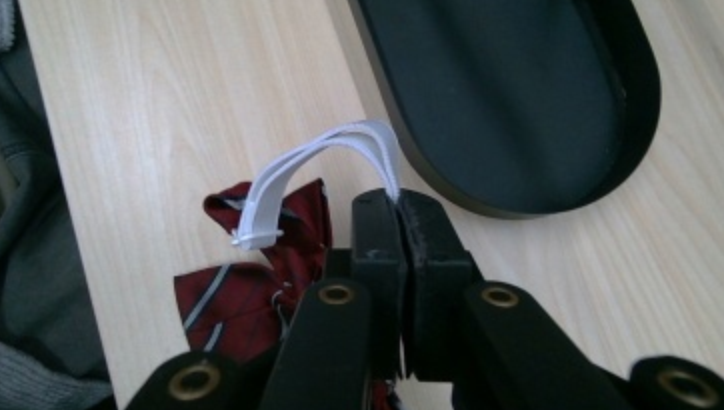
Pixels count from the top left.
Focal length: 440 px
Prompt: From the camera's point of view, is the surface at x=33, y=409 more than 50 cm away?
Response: nope

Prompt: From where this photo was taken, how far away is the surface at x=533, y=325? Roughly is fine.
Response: Looks like 6 cm.

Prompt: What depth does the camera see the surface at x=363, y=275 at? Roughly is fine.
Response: The camera is 8 cm from the surface at x=363, y=275.

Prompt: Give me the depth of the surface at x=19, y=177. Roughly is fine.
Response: 34 cm or so.

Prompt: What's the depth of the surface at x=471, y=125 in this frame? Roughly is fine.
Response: Looks like 27 cm.

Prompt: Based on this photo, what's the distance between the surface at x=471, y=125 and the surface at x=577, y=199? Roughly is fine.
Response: About 8 cm apart.

